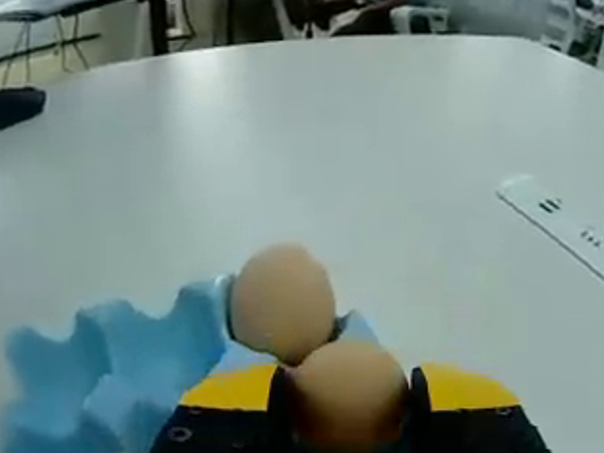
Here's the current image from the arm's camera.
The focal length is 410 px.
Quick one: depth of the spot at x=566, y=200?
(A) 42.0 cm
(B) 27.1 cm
(B)
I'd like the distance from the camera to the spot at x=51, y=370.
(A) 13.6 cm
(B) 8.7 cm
(A)
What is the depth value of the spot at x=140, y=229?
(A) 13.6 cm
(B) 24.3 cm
(B)
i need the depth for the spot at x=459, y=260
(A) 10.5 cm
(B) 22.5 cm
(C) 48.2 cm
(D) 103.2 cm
(B)
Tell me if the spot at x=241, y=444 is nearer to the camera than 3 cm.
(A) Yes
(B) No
(B)
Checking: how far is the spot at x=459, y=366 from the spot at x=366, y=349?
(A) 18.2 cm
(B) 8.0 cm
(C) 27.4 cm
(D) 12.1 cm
(B)
